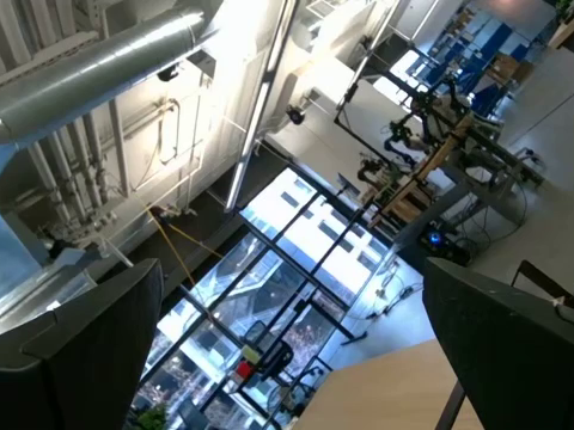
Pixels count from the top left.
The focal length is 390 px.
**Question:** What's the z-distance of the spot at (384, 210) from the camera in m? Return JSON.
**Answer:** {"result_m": 3.70}

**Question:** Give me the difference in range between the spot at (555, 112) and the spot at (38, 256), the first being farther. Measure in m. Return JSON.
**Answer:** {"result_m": 1.27}

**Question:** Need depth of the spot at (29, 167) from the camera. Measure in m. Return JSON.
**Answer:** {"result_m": 2.79}

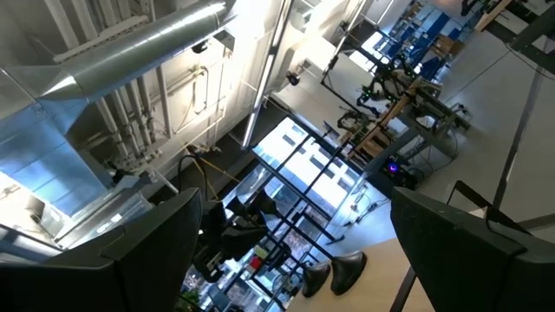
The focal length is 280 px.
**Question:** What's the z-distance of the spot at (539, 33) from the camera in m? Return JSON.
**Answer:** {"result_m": 2.07}

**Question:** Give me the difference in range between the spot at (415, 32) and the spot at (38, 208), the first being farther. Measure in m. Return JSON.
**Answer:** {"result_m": 1.84}

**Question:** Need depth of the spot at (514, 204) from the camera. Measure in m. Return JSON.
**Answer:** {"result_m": 1.78}

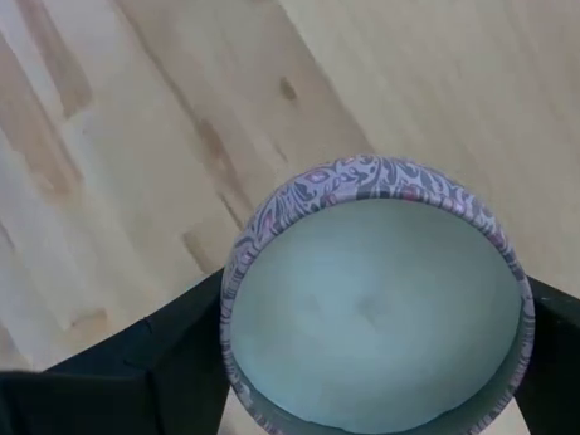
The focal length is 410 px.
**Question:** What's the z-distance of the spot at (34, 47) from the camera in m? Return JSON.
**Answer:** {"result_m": 0.35}

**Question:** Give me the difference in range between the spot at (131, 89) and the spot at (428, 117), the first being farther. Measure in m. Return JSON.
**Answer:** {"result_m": 0.06}

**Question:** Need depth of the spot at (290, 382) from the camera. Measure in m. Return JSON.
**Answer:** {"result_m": 0.08}

